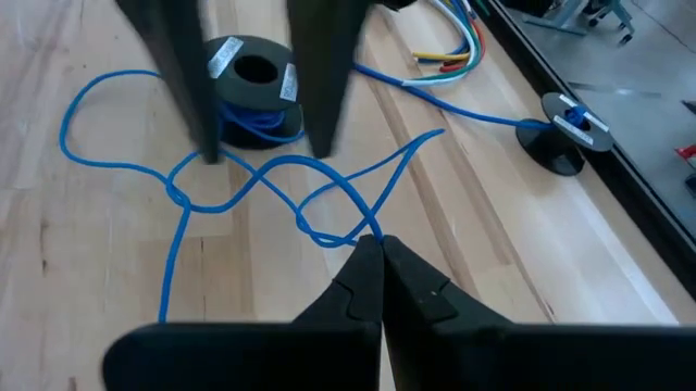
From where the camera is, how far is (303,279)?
0.175 meters

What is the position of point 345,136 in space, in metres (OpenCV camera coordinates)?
(-0.001, -0.039, 0.243)

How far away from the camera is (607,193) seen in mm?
301

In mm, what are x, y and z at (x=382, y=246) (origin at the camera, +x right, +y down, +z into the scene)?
(10, 15, 95)

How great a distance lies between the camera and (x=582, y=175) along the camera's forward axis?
305mm

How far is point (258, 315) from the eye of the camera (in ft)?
0.520

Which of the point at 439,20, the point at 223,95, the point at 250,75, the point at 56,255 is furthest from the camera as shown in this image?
the point at 439,20

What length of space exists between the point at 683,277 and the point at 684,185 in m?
2.407

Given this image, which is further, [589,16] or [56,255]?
[589,16]

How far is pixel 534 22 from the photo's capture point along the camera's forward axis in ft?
9.116

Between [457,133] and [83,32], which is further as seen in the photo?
[457,133]

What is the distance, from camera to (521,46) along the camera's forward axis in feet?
1.267

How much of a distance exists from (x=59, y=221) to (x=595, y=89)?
297.6 cm

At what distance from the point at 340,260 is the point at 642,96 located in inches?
130.56

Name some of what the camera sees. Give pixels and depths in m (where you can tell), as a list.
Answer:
- small black spool (253, 80): 0.213 m
- small black round puck (564, 152): 0.307 m
- thin blue cord (262, 178)

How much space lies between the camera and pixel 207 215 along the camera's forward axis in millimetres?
179

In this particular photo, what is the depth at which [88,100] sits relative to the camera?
197mm
